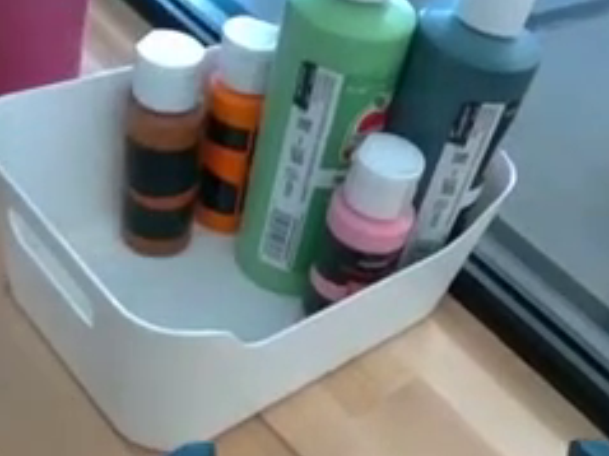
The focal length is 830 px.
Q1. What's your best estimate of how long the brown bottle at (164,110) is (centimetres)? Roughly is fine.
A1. Somewhere around 10 cm.

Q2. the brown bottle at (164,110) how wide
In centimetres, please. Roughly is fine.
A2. 3 cm wide.

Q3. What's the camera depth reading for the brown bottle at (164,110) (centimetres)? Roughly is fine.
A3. That's 33 cm.

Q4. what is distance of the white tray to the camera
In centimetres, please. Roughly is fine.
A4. Close to 26 cm.

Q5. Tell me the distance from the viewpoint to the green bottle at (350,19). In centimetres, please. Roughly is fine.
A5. 29 cm.

